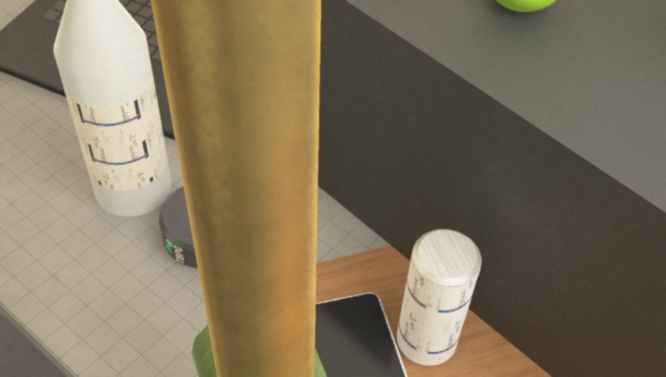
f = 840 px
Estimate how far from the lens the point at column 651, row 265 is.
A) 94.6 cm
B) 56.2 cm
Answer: B) 56.2 cm
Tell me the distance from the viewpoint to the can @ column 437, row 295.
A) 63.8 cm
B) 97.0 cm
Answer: A) 63.8 cm
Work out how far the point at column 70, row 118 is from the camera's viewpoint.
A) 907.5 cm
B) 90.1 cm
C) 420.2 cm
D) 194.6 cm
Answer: B) 90.1 cm
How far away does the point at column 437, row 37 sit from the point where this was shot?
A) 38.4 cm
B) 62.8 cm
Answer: B) 62.8 cm
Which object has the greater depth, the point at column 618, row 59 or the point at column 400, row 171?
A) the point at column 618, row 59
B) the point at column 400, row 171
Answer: B) the point at column 400, row 171
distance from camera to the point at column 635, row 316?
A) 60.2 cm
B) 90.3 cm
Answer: A) 60.2 cm
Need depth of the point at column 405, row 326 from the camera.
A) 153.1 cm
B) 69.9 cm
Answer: B) 69.9 cm
